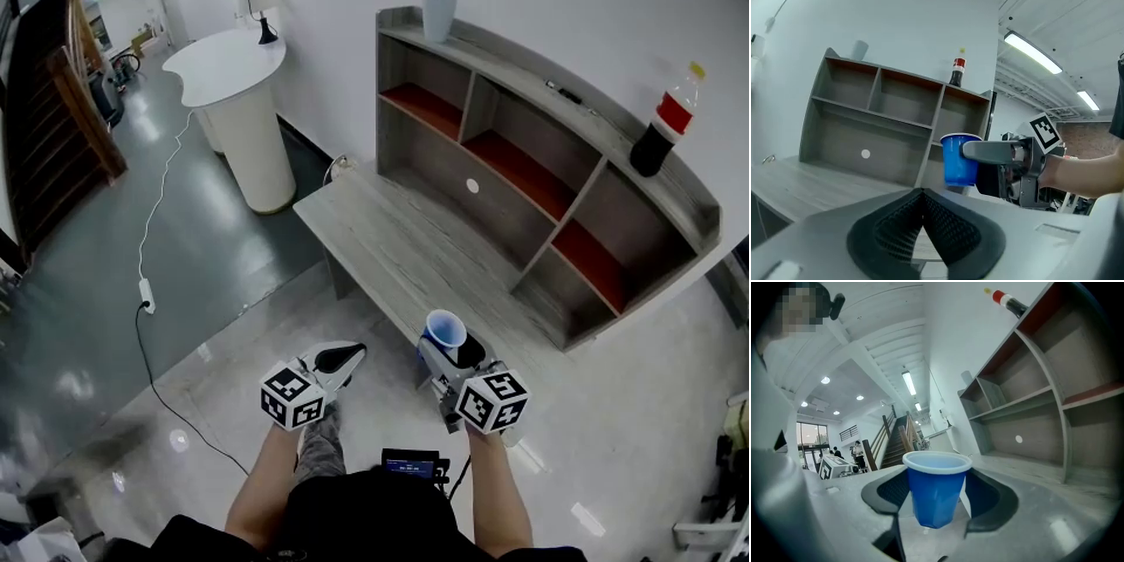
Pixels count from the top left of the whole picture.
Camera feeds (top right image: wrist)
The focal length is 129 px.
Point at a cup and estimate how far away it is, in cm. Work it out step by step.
Position in the image: (957, 160)
Endpoints: (960, 133), (960, 186)
Apparent size = 186 - 133 = 53 px
Actual size ≈ 8.2 cm
Distance = focal length * actual size / apparent size = 129 * 8.2 / 53 = 20.0 cm
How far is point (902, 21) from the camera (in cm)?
69.7
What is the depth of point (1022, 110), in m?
3.623
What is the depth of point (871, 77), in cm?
67.0
